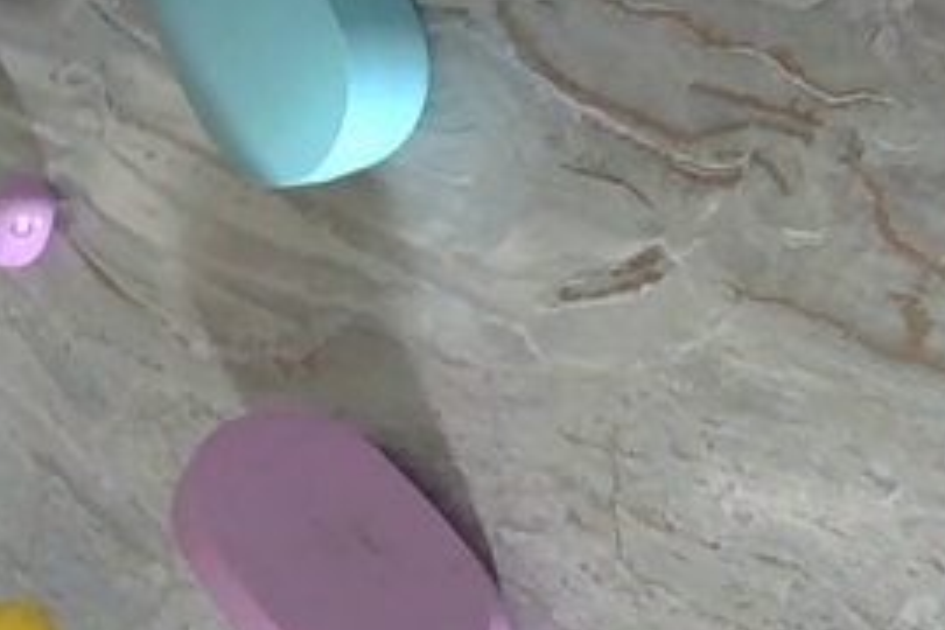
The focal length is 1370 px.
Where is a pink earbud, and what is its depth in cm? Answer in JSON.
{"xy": [15, 222], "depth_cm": 29.6}
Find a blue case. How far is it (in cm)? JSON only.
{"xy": [281, 19], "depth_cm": 22.3}
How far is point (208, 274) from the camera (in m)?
0.281
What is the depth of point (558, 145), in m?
0.229
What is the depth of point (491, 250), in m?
0.240
